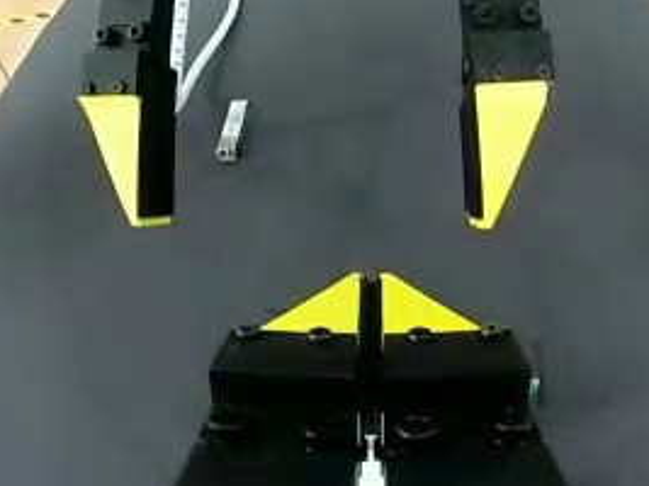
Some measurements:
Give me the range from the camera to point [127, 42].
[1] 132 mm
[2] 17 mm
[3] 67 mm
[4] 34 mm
[1] 132 mm
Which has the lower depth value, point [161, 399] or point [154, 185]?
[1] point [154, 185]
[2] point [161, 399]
[1] point [154, 185]
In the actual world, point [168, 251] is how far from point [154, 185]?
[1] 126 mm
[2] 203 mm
[2] 203 mm
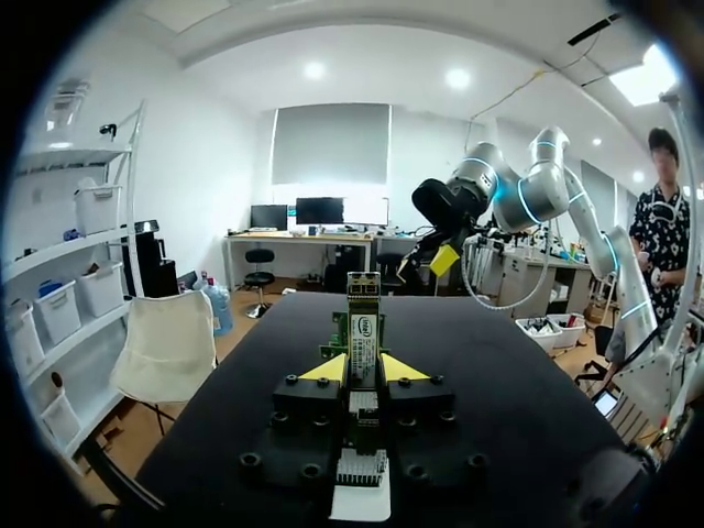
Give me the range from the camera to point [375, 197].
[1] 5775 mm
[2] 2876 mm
[2] 2876 mm
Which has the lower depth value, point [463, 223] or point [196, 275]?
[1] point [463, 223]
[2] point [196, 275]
[1] point [463, 223]
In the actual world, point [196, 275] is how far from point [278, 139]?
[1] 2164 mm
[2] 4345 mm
[1] 2164 mm
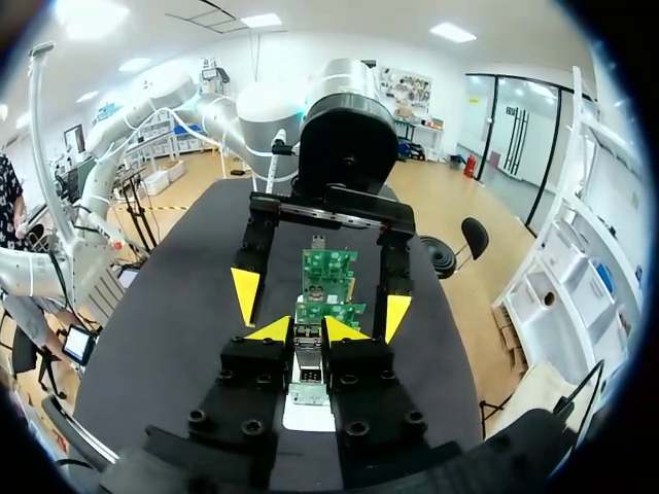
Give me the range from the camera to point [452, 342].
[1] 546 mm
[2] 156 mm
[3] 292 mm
[3] 292 mm
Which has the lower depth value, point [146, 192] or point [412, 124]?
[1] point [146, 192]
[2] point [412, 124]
[1] point [146, 192]
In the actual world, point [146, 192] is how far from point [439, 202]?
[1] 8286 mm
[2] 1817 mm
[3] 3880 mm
[3] 3880 mm
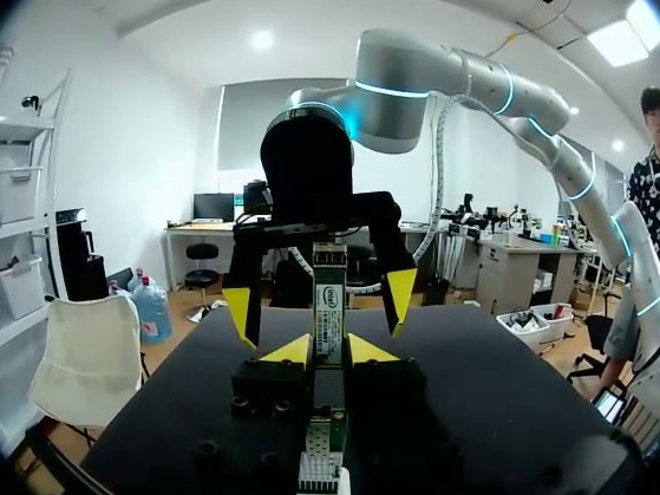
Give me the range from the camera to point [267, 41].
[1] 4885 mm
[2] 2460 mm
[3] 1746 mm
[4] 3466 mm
[3] 1746 mm
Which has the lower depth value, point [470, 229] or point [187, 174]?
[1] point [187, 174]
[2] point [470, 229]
[2] point [470, 229]
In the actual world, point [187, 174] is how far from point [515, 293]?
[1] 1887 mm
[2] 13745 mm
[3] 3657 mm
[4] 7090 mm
[3] 3657 mm
